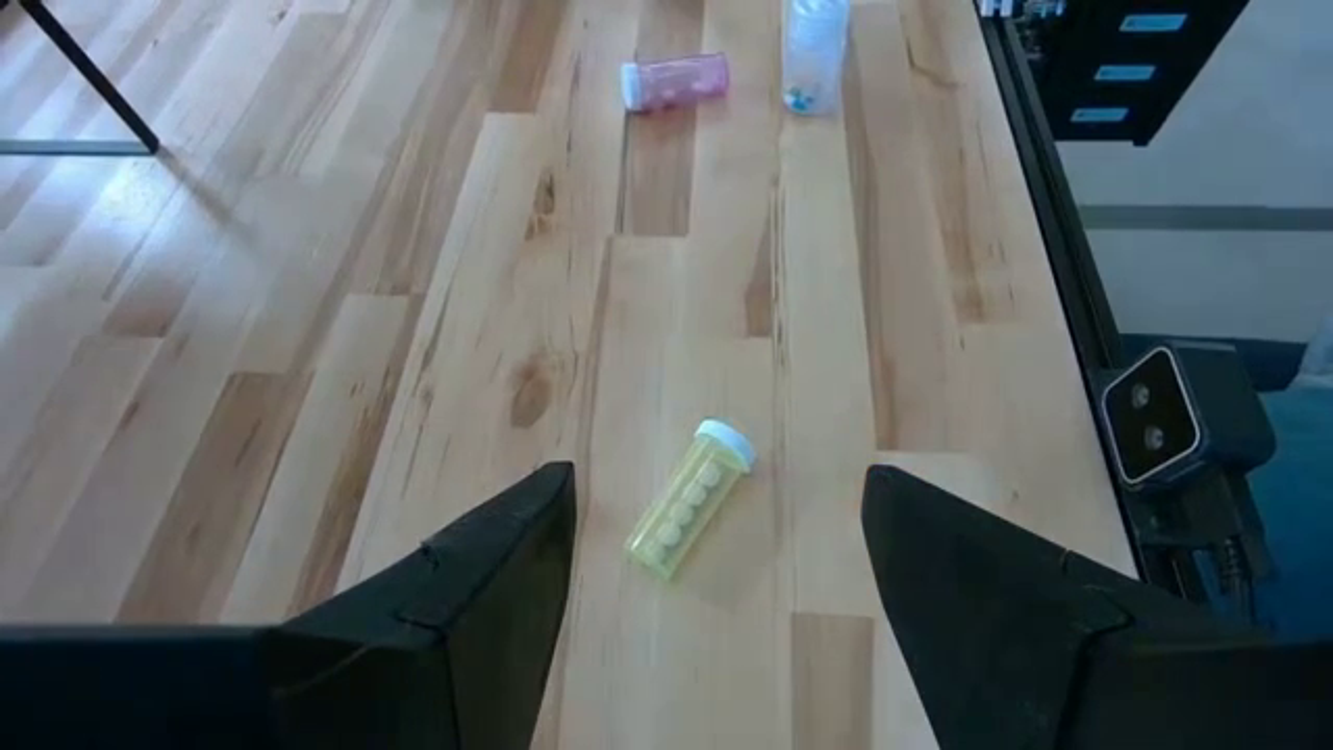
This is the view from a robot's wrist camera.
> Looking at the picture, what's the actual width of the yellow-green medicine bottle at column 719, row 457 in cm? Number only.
2.2
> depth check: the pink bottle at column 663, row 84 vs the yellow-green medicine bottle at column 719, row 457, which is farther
pink bottle
